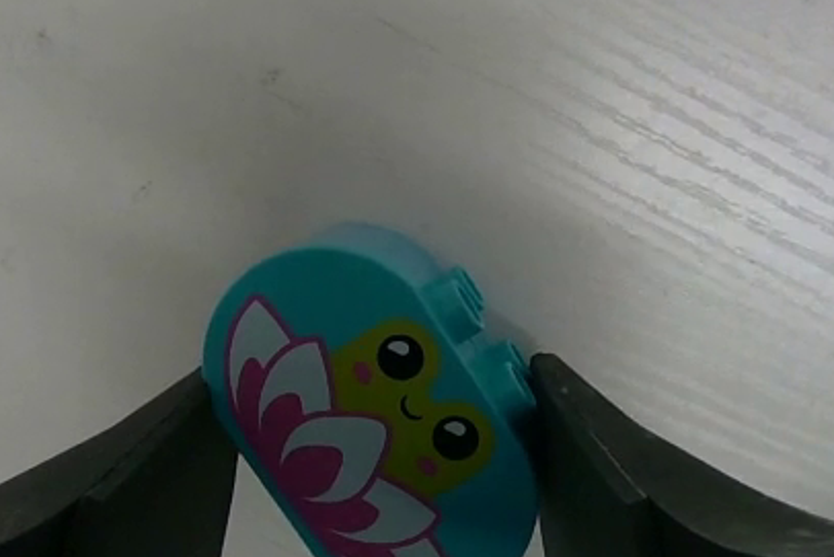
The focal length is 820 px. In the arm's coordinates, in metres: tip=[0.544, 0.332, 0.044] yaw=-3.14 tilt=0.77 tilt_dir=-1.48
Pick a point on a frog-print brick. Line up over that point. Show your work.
Frog-print brick: at (378, 438)
Spot straight below the gripper: (384, 373)
Error right in the picture ≈ 0.002 m
Error up in the picture ≈ -0.004 m
Picture right, in the arm's axes = (cos(yaw), sin(yaw)) = (cos(-3.14), sin(-3.14)) = (-1.000, -0.002)
Picture up, in the arm's axes = (-sin(yaw), cos(yaw)) = (0.002, -1.000)
Move = error right × picture right + error up × picture up = 0.002 × (-1.000, -0.002) + (-0.004) × (0.002, -1.000) = (-0.002, 0.004) m
Goal = tip + move = (0.544, 0.332) + (-0.002, 0.004) = (0.542, 0.336) m
Length of the move = √((-0.002)² + 0.004²) = 0.004 m
Lined up before the move (within 0.02 m)? 0.004 < 0.02, so yes
